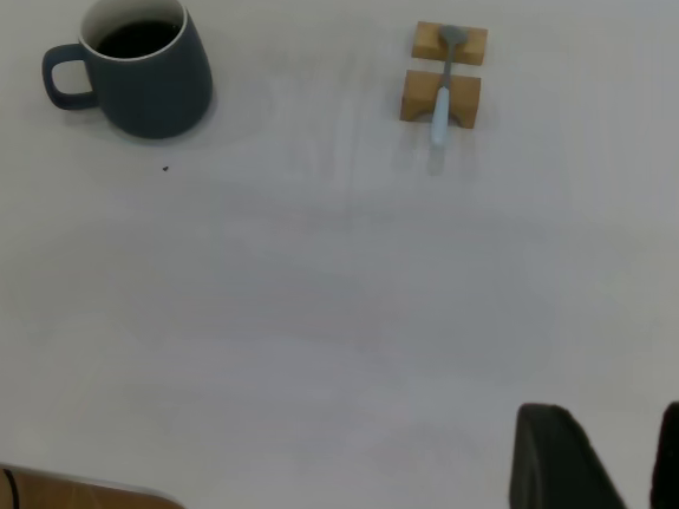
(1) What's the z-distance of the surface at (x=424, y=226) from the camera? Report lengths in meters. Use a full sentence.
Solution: Along the camera's viewing axis, the surface at (x=424, y=226) is 0.539 meters out.
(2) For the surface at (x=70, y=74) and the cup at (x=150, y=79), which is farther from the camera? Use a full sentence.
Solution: Given the surface at (x=70, y=74) and the cup at (x=150, y=79), the farther one from the lens is the surface at (x=70, y=74).
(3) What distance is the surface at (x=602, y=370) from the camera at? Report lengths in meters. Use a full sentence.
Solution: The surface at (x=602, y=370) is at a depth of 0.484 meters.
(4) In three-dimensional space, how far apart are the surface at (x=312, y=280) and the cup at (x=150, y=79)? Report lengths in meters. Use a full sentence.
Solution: Between the surface at (x=312, y=280) and the cup at (x=150, y=79), the distance is 0.186 meters.
